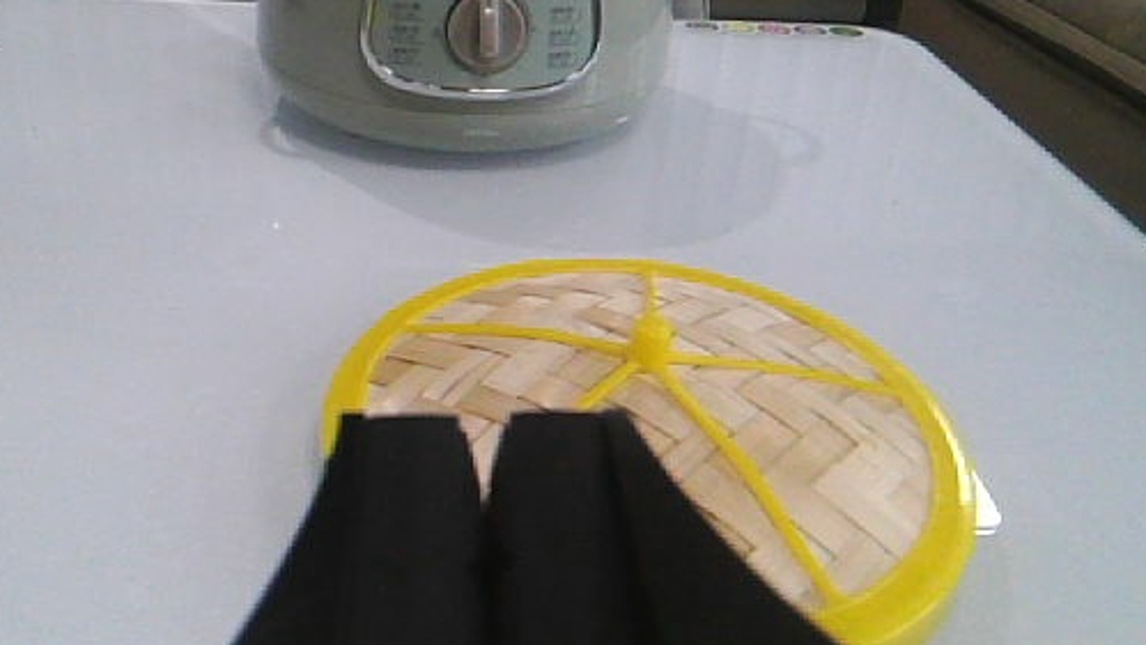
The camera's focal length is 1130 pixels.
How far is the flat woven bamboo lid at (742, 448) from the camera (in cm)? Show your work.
Real size ≈ 22.0 cm
Edges: (388, 310), (974, 538)
Size in pixels = √((974 − 388)² + (538 − 310)²) = 629 px
Distance from the camera = focal length × real size ÷ size in pixels = 1130 × 22.0 ÷ 629 = 39.5 cm
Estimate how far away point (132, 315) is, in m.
0.471
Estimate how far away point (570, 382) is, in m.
0.381
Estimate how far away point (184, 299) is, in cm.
48.4
